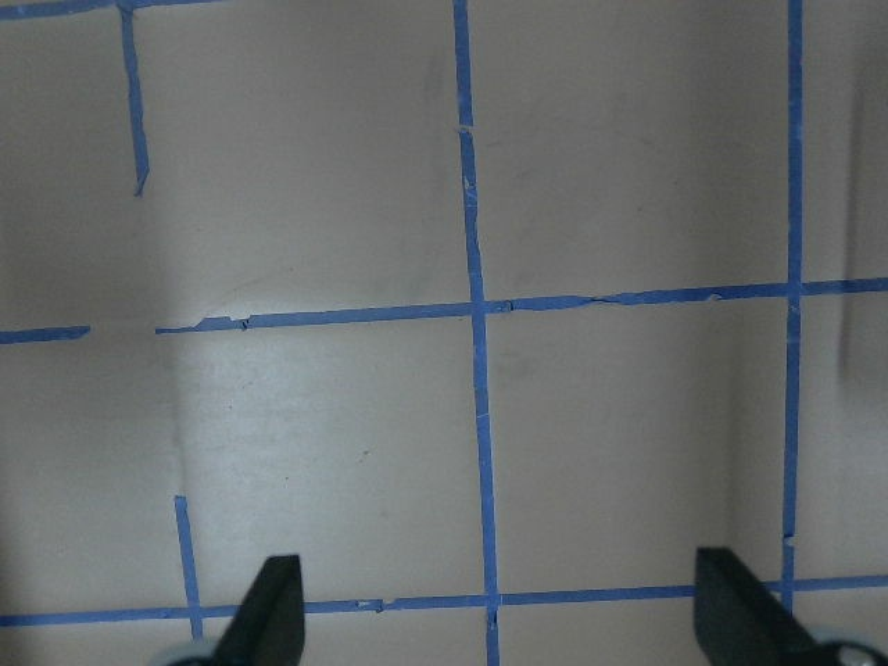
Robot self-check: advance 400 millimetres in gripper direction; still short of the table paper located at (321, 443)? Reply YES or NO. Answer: NO
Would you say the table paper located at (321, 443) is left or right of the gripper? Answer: Left
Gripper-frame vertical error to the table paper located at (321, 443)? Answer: Down 68 millimetres
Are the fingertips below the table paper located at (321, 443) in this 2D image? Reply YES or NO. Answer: YES
